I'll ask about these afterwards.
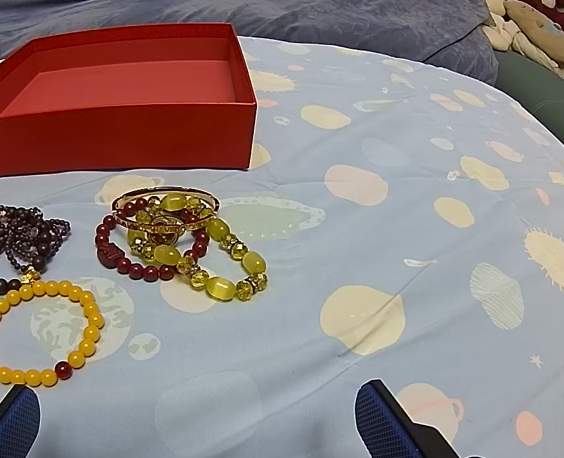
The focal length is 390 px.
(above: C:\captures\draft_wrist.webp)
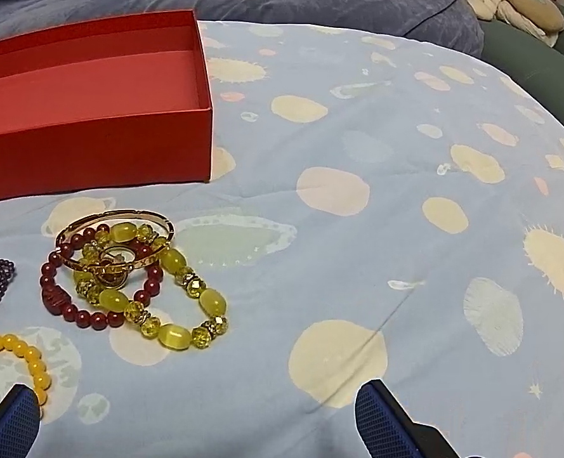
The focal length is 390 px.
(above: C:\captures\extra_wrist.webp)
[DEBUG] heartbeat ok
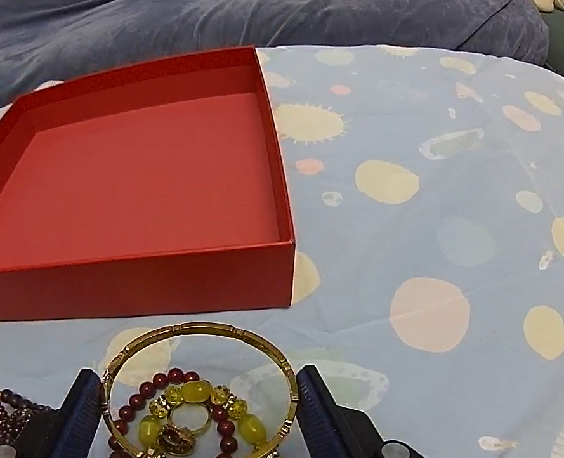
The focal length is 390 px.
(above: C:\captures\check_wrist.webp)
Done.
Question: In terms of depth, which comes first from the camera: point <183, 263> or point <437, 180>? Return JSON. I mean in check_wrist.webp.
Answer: {"value": "point <183, 263>"}

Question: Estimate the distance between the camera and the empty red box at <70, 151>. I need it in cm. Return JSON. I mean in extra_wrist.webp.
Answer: {"value_cm": 19.7}

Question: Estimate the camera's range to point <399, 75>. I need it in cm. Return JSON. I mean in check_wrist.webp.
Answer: {"value_cm": 39.9}

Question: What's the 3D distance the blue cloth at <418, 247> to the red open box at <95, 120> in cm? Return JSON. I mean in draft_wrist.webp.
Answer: {"value_cm": 21.8}

